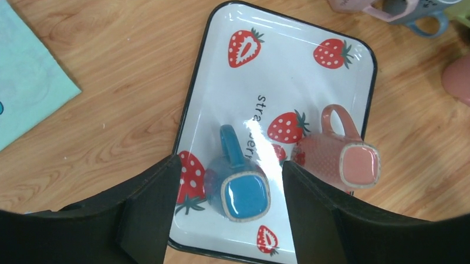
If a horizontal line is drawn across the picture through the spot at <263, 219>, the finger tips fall above it.
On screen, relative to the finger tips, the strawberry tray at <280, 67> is higher.
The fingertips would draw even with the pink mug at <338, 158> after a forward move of 7.3 centimeters.
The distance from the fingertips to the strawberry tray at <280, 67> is 26.6 centimeters.
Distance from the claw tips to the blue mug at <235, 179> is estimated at 11.1 centimeters.
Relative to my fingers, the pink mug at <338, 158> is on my right.
